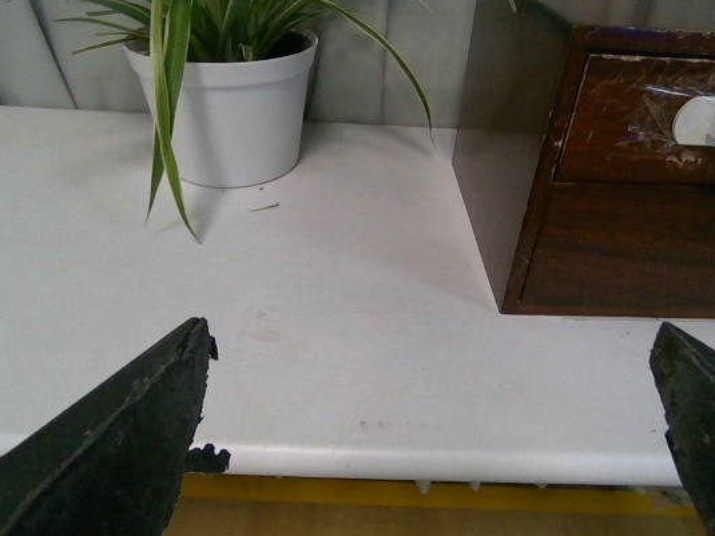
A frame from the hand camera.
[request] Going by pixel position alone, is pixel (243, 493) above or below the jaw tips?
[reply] below
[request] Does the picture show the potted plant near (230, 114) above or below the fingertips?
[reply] above
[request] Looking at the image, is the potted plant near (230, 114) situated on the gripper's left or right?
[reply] left
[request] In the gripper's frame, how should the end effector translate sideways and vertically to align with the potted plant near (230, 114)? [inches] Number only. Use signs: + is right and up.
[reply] [-5.7, -3.1]
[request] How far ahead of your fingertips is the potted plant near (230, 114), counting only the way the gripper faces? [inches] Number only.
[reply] 15.9
